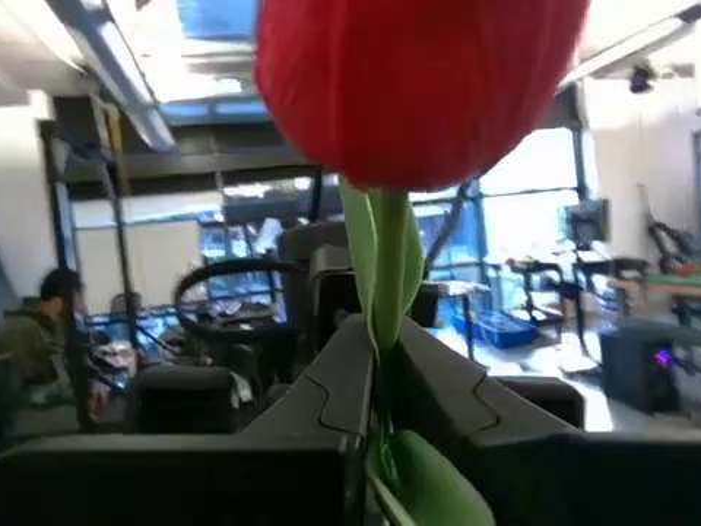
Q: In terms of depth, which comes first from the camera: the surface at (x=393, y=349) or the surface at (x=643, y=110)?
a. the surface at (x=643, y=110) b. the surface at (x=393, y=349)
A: b.
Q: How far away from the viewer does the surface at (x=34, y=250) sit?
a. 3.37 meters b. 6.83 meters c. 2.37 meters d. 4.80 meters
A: a.
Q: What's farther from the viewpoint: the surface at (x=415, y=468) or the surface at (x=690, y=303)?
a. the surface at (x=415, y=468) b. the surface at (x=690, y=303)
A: b.
